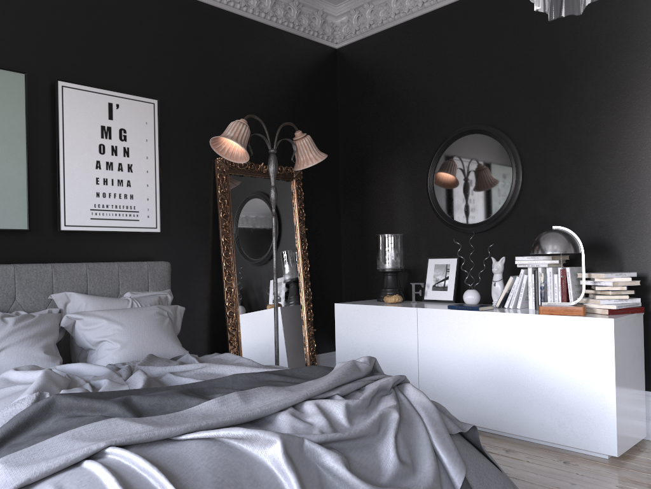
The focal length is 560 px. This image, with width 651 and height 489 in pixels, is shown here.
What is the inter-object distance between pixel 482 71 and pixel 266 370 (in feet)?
10.7

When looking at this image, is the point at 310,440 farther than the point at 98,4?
No

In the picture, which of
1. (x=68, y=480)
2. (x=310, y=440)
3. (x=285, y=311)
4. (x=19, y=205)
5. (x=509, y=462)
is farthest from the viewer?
(x=285, y=311)

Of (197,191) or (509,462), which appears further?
(197,191)

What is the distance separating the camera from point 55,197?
3.98m

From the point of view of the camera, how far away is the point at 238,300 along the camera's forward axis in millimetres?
4892

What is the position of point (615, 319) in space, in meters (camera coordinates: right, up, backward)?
(1.77, -0.39, -3.44)

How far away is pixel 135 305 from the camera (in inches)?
157

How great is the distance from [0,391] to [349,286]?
3839 millimetres

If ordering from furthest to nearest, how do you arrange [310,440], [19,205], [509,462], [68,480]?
[19,205] → [509,462] → [310,440] → [68,480]

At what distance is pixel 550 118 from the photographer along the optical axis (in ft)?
14.3

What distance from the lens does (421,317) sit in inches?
175

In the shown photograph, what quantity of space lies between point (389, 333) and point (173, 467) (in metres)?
3.08

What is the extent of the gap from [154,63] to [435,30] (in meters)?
2.49

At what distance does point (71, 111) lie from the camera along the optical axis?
4019mm

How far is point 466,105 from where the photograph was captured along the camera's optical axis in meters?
4.89

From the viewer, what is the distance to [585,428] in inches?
140

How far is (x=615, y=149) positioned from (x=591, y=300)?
3.69 ft

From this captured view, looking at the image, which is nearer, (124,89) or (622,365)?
(622,365)

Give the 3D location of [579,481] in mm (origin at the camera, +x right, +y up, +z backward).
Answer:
(1432, -1272, -3179)

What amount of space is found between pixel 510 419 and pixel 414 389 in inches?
67.2

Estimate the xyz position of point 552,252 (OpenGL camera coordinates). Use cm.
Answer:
(147, 2, -365)

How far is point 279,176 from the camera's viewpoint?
5.34 m
